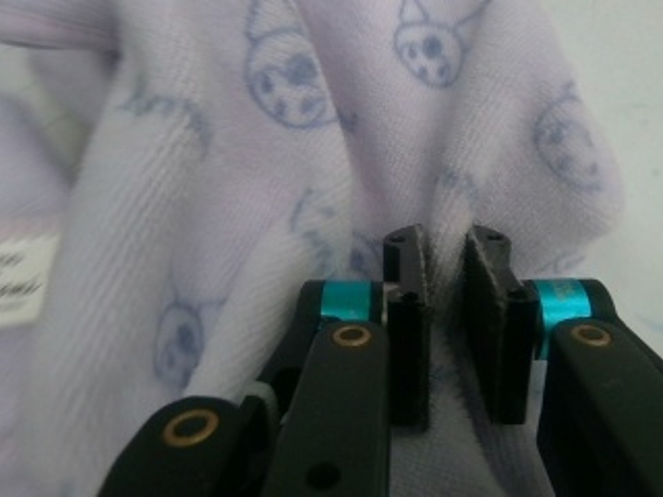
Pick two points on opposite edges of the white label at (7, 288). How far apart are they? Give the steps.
Physical span ~ 2.1 cm
Opposite edges: (2, 244), (12, 326)
Apparent span = sqrt((12 - 2)**2 + (326 - 244)**2) = 83 px
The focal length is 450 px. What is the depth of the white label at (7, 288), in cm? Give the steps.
Depth = focal length * physical span / apparent span = 450 * 2.1 / 83 = 11.4 cm
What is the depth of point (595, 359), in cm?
6.5
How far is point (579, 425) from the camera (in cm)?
6.1
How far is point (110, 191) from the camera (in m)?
0.095
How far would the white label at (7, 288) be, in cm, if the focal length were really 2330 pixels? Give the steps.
Depth = focal length * physical span / apparent span = 2330 * 2.1 / 83 = 59.0 cm
